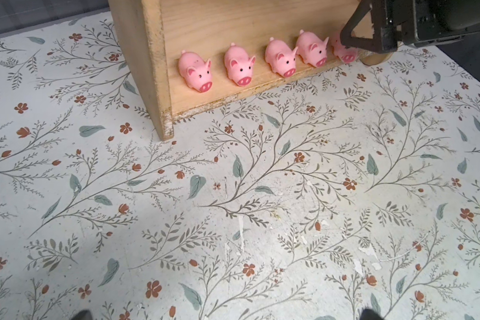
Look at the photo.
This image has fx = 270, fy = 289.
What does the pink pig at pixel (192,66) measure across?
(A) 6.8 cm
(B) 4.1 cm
B
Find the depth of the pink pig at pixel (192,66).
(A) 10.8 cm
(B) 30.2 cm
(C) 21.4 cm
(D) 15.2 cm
B
